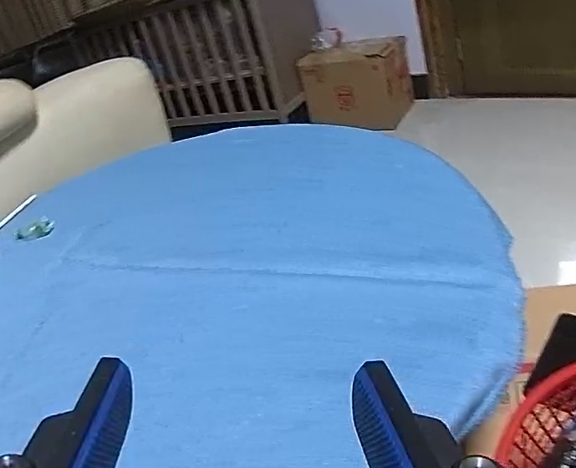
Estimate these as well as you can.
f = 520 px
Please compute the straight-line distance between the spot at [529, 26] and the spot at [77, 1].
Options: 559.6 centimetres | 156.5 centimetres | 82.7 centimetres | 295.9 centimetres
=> 295.9 centimetres
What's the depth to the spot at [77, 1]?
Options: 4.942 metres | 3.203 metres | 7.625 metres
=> 3.203 metres
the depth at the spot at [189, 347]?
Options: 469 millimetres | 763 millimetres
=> 469 millimetres
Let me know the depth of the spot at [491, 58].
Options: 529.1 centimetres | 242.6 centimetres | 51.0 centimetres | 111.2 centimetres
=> 242.6 centimetres
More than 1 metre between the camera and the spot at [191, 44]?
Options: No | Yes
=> Yes
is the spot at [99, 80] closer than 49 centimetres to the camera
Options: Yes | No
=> No
